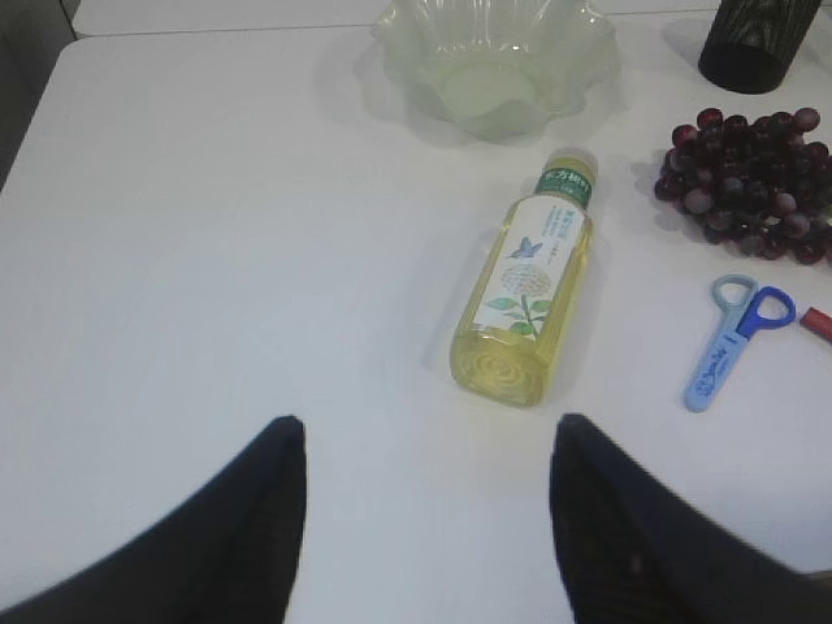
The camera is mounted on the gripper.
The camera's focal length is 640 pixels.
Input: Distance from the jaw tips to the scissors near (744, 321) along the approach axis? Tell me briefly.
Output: Around 11.5 inches to go.
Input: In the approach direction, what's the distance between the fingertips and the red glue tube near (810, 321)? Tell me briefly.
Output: Approximately 11.5 inches.
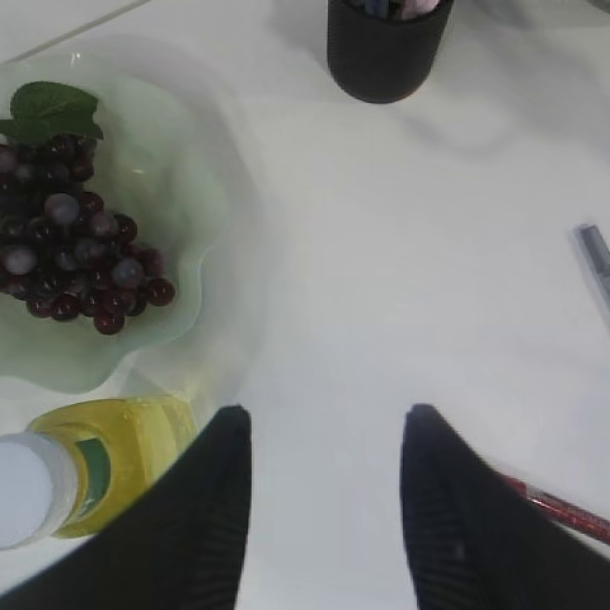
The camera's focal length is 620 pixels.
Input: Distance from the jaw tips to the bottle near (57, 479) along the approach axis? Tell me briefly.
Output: Around 3.4 inches to go.
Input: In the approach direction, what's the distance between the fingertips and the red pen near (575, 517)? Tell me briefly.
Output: Approximately 8.9 inches.
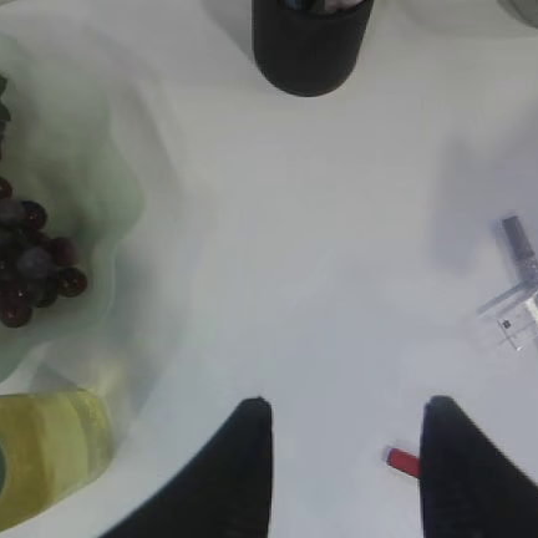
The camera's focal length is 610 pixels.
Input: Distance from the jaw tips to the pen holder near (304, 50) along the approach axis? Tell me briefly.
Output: Around 12.8 inches to go.
